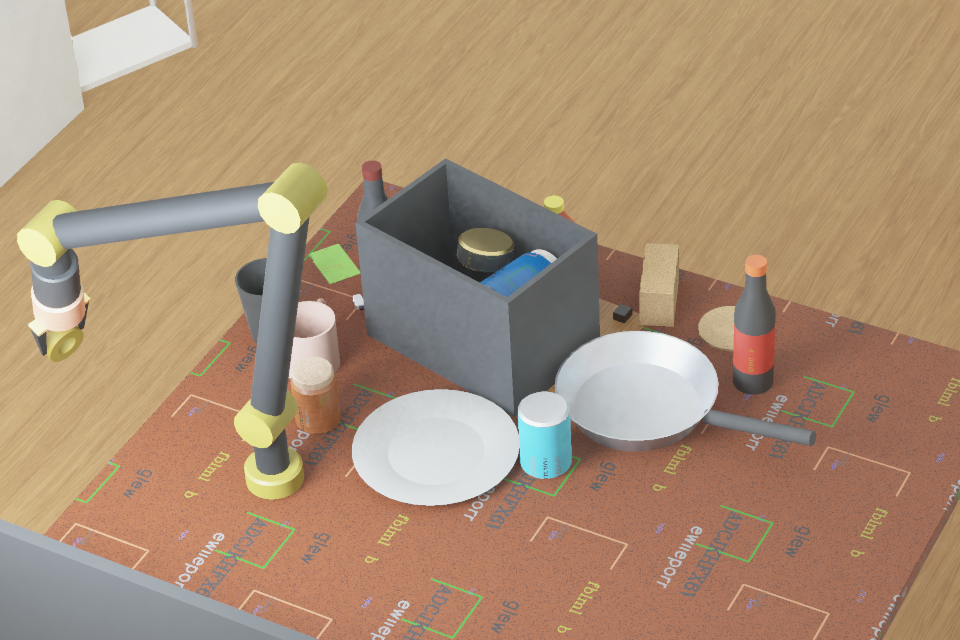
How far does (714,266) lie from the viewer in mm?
5051

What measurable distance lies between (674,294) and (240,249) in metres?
1.495

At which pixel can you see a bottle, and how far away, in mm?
(754, 332), 3707 mm

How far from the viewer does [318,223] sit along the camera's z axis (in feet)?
17.116

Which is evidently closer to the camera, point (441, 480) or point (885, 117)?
point (441, 480)

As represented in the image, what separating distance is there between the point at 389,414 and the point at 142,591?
0.577 metres

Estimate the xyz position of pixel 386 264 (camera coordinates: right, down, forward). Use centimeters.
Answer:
(-13.9, -8.2, 379.2)

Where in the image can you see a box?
(659, 284)

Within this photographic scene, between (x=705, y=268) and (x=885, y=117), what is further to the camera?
(x=885, y=117)

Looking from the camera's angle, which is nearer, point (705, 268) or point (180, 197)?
point (180, 197)

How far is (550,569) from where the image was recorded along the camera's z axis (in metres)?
3.537

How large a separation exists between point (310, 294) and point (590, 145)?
4.870ft

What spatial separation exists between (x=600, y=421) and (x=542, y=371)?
0.379 ft

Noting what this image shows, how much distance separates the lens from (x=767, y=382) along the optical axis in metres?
3.780

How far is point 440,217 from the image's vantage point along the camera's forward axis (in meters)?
3.937

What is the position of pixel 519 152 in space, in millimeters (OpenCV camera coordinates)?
(83, -352, 5366)

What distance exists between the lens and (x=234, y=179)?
17.532ft

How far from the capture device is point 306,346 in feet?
12.490

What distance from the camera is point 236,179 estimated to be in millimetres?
5343
